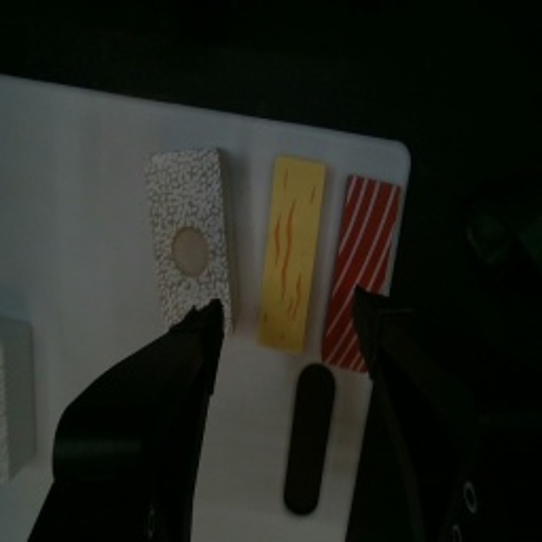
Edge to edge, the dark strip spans 2cm.
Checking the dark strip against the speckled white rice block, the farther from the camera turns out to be the dark strip.
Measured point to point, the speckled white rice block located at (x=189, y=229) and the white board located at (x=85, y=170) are 7cm apart.
